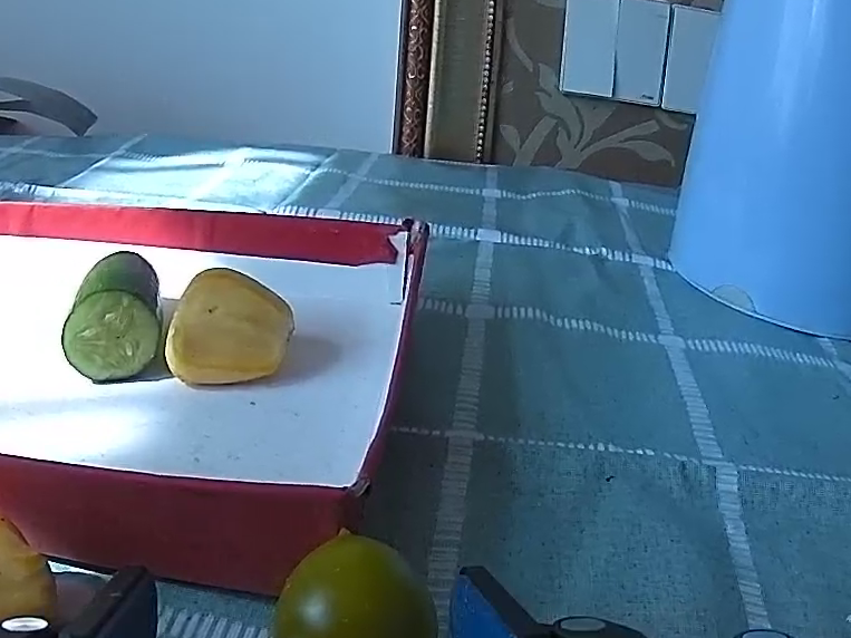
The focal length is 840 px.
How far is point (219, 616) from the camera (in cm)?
19.6
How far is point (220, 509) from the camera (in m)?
0.185
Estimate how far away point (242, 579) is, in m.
0.196
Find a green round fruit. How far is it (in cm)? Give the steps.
Position in the image: (353, 616)
Endpoints: (273, 630), (432, 604)
Apparent size = sqrt((432 - 273)**2 + (630 - 604)**2) = 161 px
True size ~ 3.3 cm
Depth = focal length * true size / apparent size = 840 * 3.3 / 161 = 17.2 cm
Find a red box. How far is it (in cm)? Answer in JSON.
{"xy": [203, 485], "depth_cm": 18.3}
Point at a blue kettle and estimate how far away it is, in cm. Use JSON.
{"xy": [816, 208], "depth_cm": 34.6}
